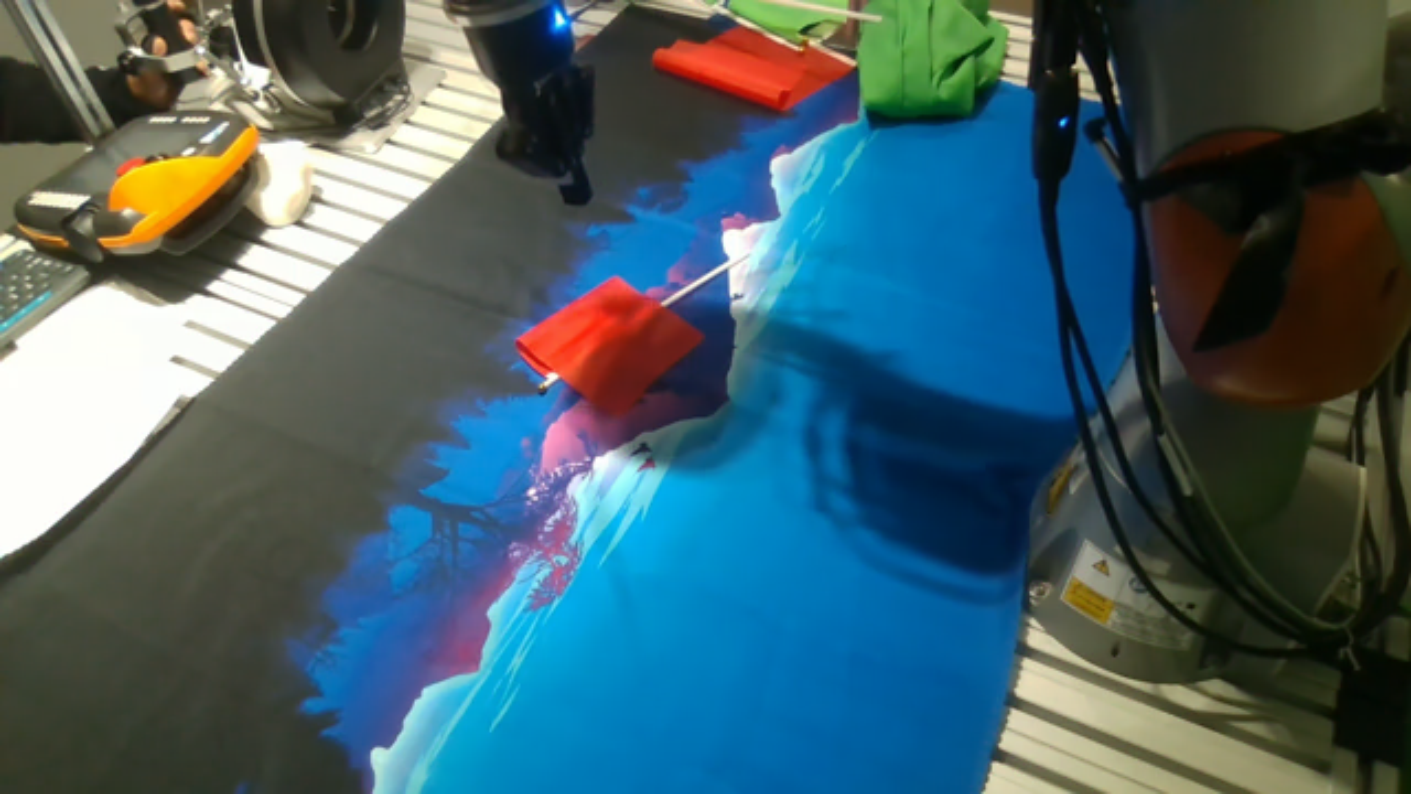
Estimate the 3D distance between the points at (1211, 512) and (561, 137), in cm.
52.4
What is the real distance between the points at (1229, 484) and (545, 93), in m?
0.540
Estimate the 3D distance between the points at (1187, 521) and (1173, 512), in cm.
0.9
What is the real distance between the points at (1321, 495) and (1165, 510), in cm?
9.5
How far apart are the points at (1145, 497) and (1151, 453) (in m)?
0.029
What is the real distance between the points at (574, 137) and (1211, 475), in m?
0.518
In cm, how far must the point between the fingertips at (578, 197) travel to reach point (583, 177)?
1.9
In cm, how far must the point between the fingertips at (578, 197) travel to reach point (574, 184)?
2.6
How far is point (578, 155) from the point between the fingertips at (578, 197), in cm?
3.7
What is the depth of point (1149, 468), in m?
0.664
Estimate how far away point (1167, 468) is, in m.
0.658
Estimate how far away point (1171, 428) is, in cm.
66.2
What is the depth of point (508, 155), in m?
0.745
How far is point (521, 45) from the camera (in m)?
0.702
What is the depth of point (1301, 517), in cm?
64.5
